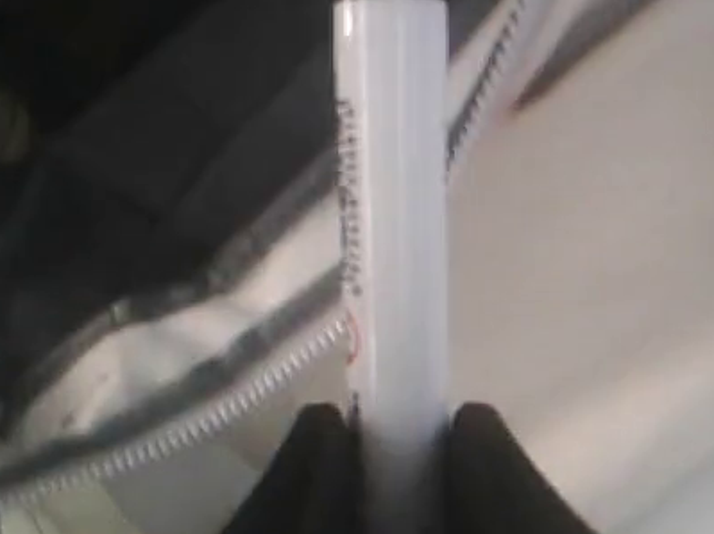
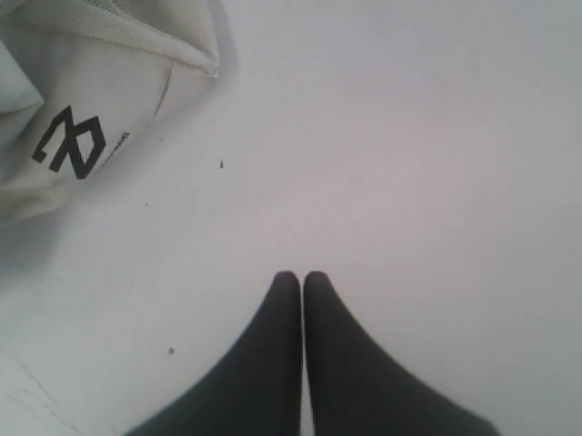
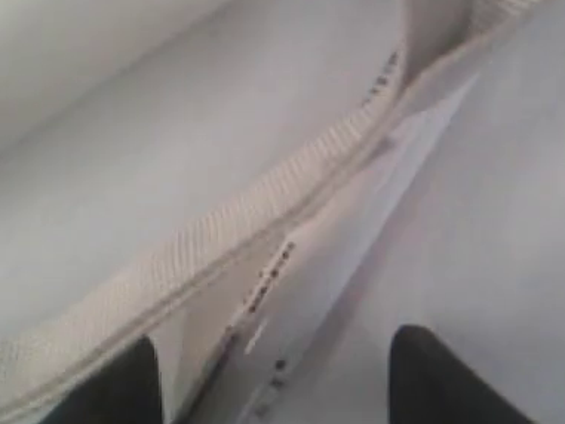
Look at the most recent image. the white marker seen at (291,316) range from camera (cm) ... 13.5
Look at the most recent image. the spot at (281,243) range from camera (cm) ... 13.5
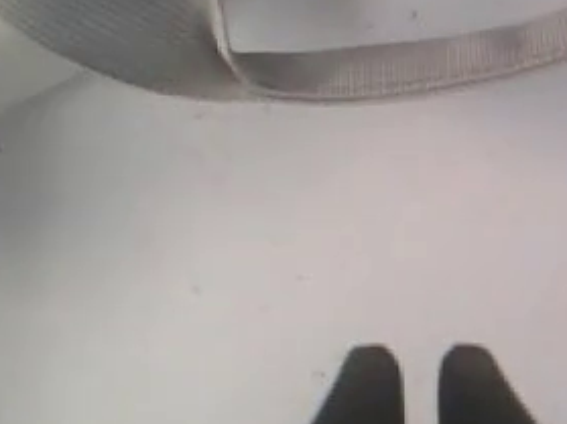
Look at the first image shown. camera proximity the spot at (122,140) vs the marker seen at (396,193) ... marker seen at (396,193)
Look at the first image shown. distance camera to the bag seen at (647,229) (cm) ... 24.1
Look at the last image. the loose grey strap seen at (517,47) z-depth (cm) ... 22.6
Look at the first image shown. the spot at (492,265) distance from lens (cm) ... 26.2
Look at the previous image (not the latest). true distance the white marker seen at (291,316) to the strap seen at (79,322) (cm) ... 3.9
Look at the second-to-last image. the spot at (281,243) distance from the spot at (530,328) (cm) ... 4.8
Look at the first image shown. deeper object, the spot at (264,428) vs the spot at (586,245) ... spot at (264,428)
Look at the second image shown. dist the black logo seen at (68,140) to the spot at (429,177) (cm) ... 21.6
